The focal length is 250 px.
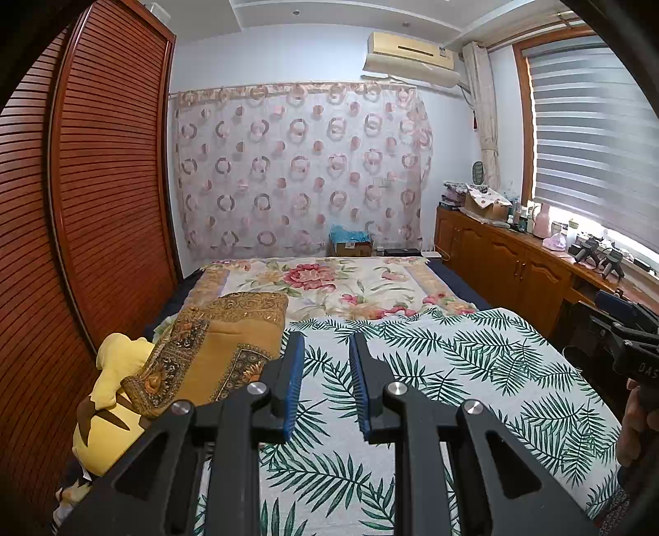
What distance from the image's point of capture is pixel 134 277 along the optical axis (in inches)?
31.21

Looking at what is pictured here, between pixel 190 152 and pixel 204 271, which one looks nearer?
pixel 204 271

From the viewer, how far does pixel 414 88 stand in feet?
5.521

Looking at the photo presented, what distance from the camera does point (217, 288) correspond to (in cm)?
110.7

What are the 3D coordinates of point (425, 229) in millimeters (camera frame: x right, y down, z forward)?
(908, -406, 2217)

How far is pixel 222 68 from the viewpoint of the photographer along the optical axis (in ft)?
4.789

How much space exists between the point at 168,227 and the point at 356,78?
1.819 meters

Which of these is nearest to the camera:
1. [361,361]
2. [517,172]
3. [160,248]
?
[361,361]

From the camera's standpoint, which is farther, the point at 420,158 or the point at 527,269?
the point at 420,158

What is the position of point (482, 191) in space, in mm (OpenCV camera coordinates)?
(1272, -671, 1720)

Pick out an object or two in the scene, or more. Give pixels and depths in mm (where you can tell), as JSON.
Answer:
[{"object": "folded ochre blanket", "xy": [223, 346], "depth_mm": 310}, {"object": "yellow plush toy", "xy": [111, 396]}, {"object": "cardboard box", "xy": [350, 248], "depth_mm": 1948}]

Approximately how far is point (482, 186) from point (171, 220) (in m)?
2.283

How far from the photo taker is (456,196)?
73.13 inches

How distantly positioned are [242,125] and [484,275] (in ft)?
7.128

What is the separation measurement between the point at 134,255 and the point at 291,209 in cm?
139.1

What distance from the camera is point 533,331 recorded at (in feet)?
1.324

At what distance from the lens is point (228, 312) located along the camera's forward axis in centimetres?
40.1

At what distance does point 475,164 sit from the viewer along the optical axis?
76.45 inches
